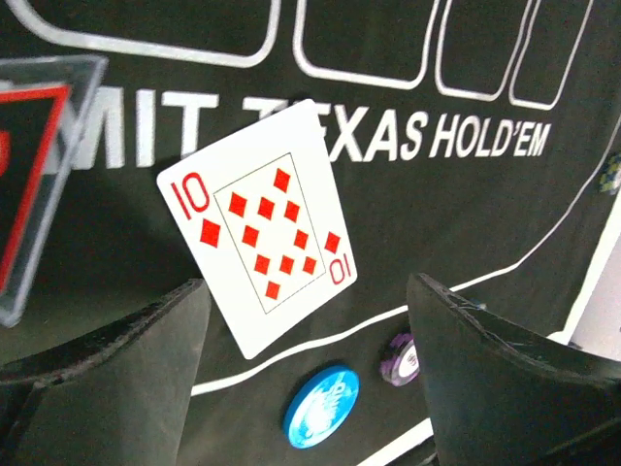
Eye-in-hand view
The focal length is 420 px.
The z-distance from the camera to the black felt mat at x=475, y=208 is 26.5 cm.
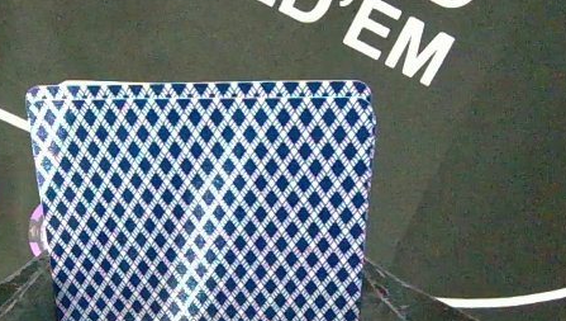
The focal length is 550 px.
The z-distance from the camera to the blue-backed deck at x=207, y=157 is 10.3 cm.
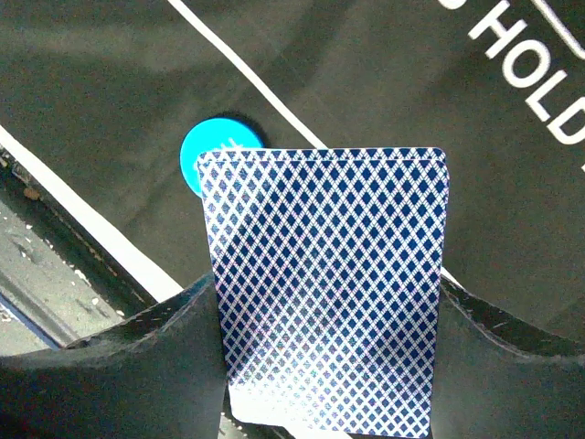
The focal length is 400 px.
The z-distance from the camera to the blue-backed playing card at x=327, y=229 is 10.4 cm.
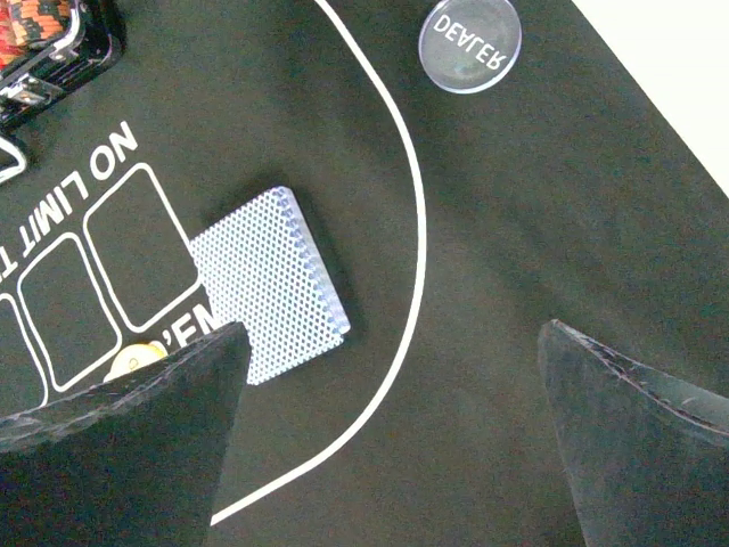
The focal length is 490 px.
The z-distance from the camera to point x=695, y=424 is 7.0 cm.
